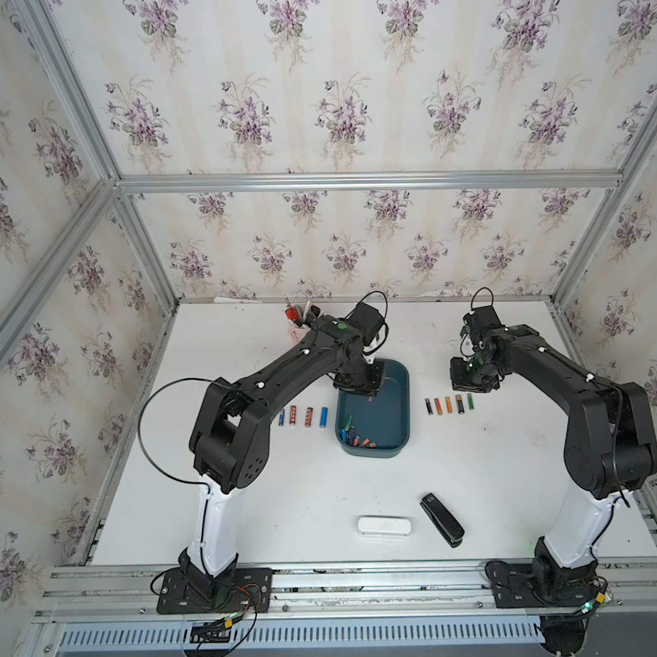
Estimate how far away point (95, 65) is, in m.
0.79
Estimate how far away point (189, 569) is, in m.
0.64
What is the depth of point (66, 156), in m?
0.82
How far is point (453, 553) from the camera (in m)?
0.79
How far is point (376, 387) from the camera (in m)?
0.79
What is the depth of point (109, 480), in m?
0.93
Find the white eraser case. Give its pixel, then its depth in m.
(364, 525), 0.798 m
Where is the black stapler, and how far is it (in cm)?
(449, 527), 78.6 cm
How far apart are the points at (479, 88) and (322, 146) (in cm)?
35.3
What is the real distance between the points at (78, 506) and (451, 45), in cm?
119.8
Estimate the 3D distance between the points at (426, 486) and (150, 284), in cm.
92.0
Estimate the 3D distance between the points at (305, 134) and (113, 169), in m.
0.44
